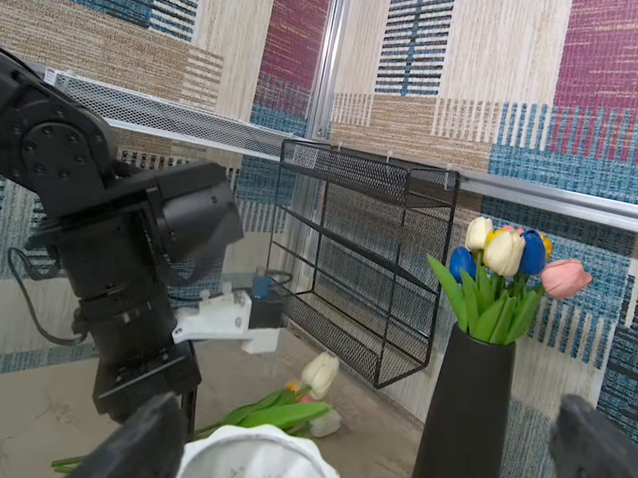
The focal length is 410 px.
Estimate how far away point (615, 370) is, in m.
0.519
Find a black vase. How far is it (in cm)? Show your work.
Position in the image: (461, 446)
Endpoints: (424, 429), (503, 445)
Span in pixels = sqrt((503 - 424)^2 + (445 - 429)^2) = 81 px
Real span ≈ 8.8 cm
Depth = focal length * real span / span in pixels = 410 * 8.8 / 81 = 44.5 cm
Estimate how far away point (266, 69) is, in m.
0.845
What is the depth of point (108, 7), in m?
0.640
